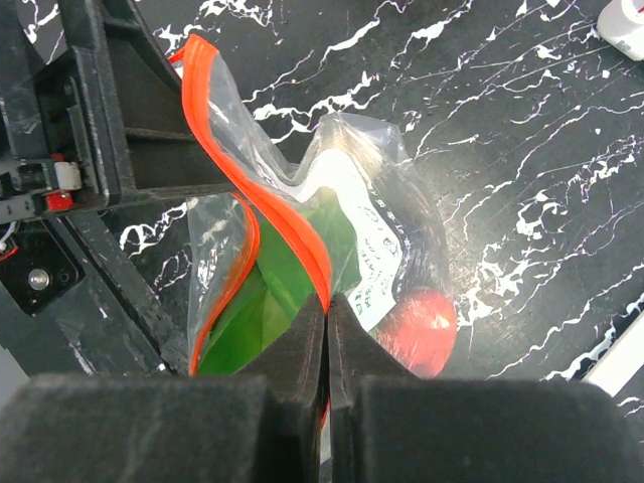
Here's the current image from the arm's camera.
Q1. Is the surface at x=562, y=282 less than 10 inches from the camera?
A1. No.

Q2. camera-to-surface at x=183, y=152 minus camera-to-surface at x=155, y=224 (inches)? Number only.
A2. -9.1

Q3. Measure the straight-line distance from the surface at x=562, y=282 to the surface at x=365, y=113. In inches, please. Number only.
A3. 9.1

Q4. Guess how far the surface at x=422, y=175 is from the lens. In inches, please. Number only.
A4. 15.2

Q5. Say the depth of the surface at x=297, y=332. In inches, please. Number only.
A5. 4.2

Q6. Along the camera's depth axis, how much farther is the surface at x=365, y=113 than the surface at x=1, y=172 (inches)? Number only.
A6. 9.4

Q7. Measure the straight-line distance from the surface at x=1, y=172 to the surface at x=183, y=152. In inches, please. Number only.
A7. 2.4

